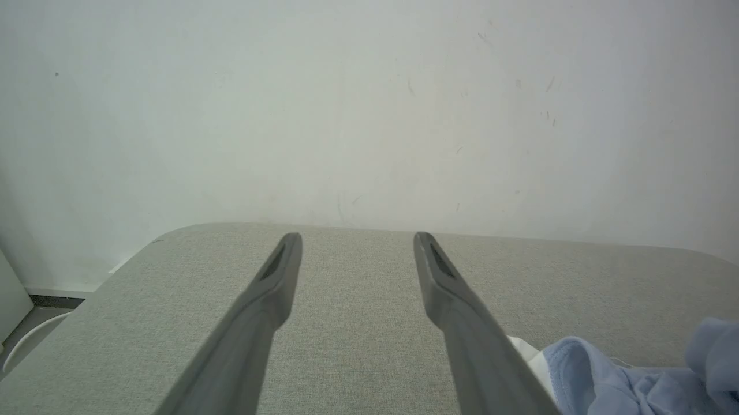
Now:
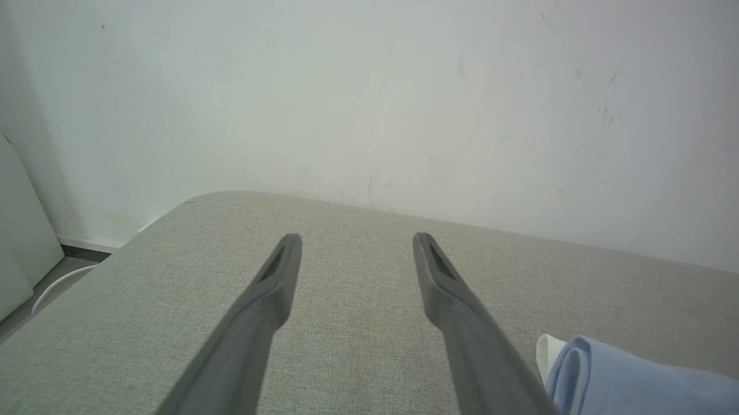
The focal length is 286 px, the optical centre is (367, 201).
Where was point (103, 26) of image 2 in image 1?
[57, 73]
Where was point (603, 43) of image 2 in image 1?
[537, 54]
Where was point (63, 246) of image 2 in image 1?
[32, 296]
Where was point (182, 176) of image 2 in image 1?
[150, 213]
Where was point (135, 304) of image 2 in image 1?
[107, 352]
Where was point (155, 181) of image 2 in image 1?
[122, 221]
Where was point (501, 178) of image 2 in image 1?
[462, 185]
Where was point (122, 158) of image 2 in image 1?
[86, 200]
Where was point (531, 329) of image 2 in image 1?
hidden
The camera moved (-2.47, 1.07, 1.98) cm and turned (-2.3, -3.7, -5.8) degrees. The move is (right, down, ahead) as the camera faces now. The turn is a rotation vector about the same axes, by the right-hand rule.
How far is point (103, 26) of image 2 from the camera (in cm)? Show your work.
In image 1: (57, 73)
Lens distortion: too large to triangulate
Depth: about 50.9 cm
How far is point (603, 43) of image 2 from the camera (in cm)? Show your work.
In image 1: (537, 54)
Lens distortion: too large to triangulate
Depth: about 45.2 cm
